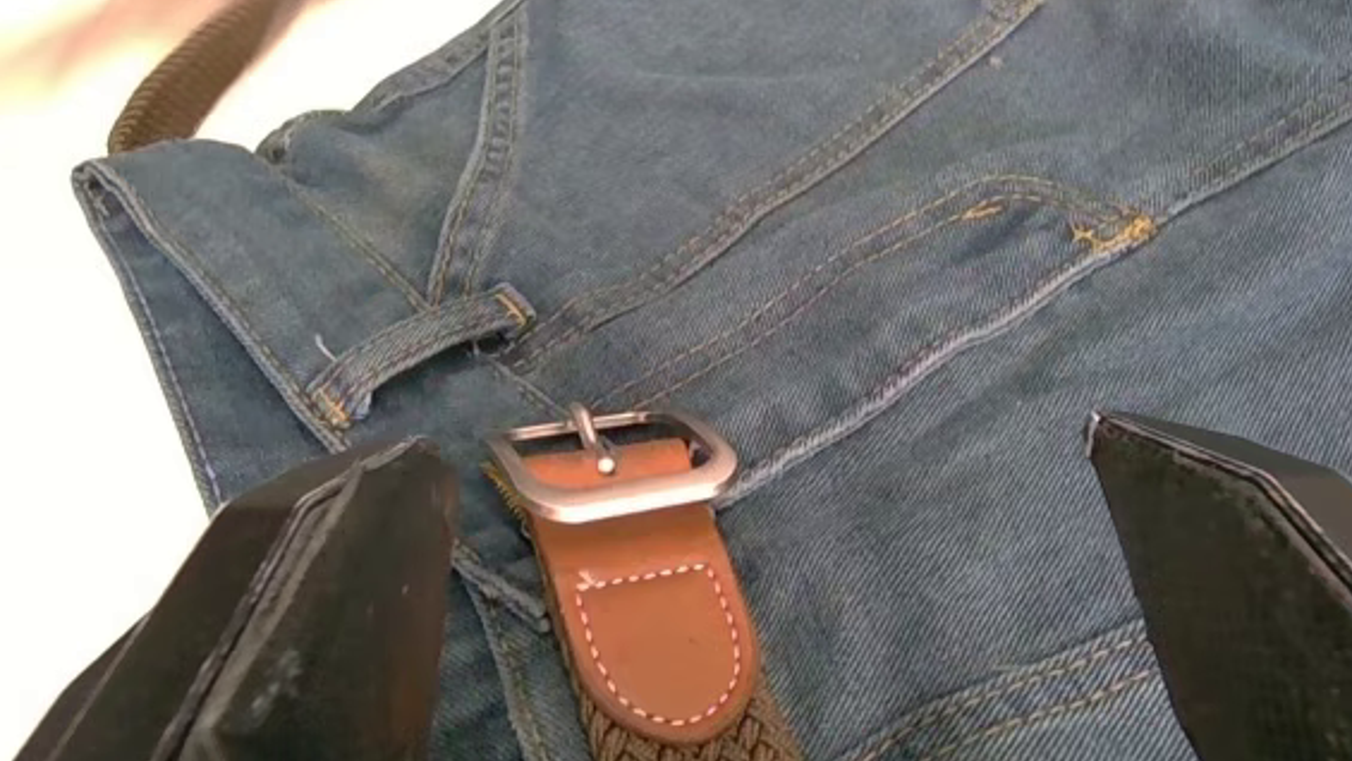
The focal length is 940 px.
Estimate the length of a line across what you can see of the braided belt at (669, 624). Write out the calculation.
True span: about 2.9 cm
Opposite edges: (568, 657), (743, 601)
Span in the image = sqrt((743 - 568)^2 + (657 - 601)^2) = 184 px
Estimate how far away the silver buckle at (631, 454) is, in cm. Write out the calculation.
True span: about 3.9 cm
Opposite edges: (506, 477), (720, 439)
Span in the image = sqrt((720 - 506)^2 + (477 - 439)^2) = 217 px
Distance = focal length * true span / span in the image = 940 * 3.9 / 217 = 16.9 cm
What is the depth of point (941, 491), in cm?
17.5
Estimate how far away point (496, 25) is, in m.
0.30
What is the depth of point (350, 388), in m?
0.19
